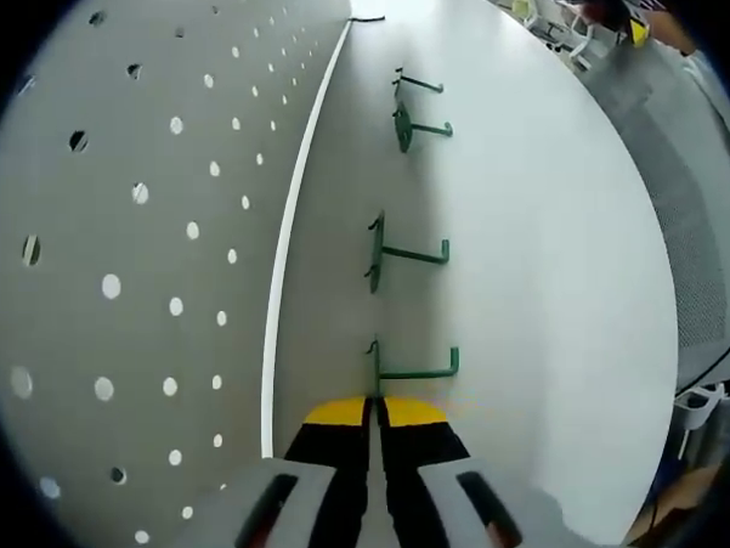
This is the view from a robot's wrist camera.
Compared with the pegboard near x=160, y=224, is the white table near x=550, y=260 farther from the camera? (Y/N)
Y
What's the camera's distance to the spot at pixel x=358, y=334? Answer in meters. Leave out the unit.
0.131
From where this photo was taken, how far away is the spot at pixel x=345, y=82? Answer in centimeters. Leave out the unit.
19.7
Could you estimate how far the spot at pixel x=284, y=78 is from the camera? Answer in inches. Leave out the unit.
4.7
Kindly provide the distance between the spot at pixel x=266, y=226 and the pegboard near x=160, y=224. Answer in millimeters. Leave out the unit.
71
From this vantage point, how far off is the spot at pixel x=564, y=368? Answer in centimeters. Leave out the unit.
11.1
